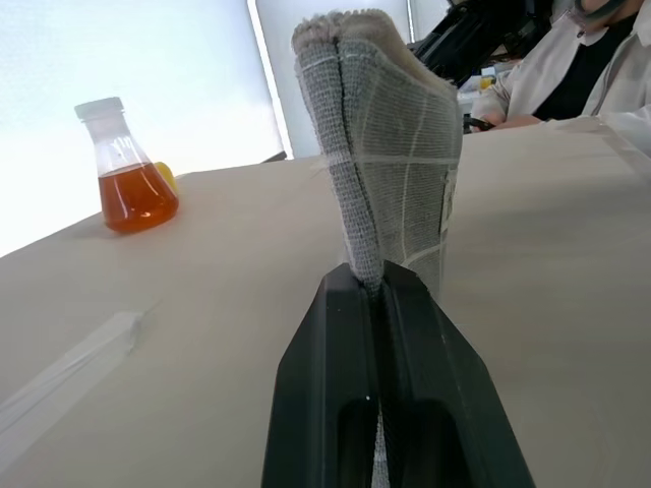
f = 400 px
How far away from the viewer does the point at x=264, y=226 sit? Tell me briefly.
Along the camera's viewing axis, the point at x=264, y=226 is 43.0 cm out.
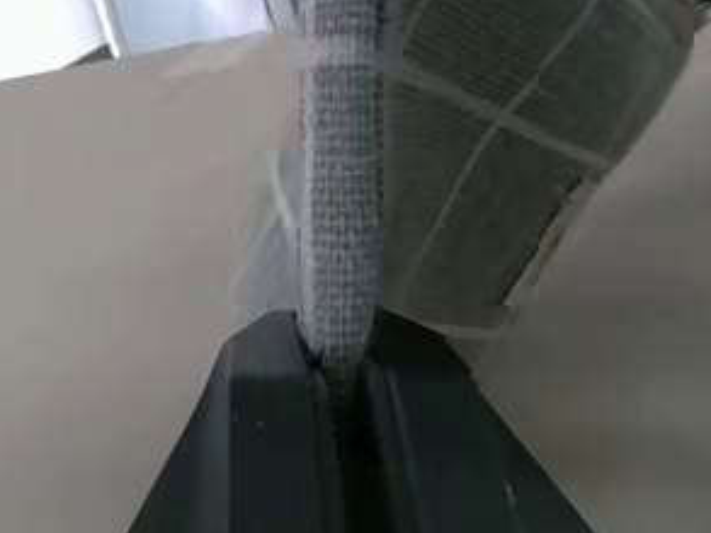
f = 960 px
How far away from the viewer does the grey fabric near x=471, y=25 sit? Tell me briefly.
Along the camera's viewing axis, the grey fabric near x=471, y=25 is 10.0 cm out.
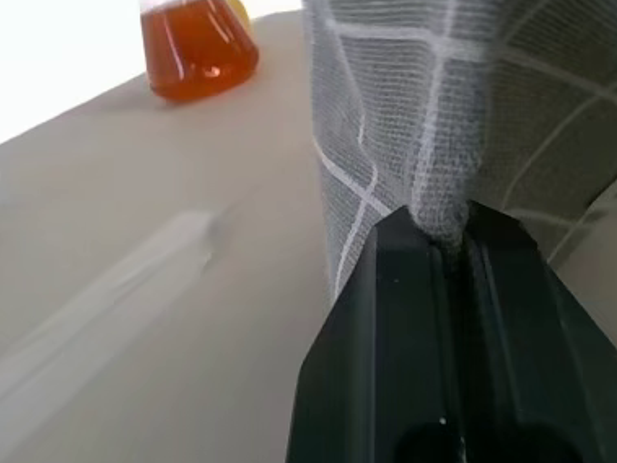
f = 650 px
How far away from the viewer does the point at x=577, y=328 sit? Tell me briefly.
Along the camera's viewing axis, the point at x=577, y=328 is 6.5 cm out.
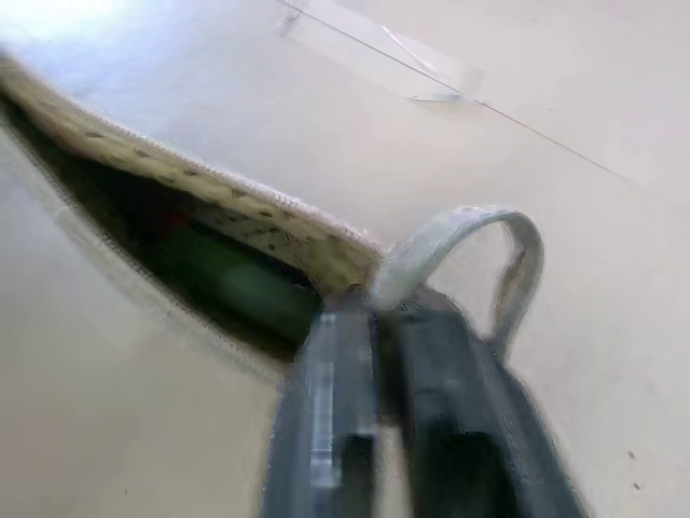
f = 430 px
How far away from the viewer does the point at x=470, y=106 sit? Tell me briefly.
Along the camera's viewing axis, the point at x=470, y=106 is 29.4 cm out.
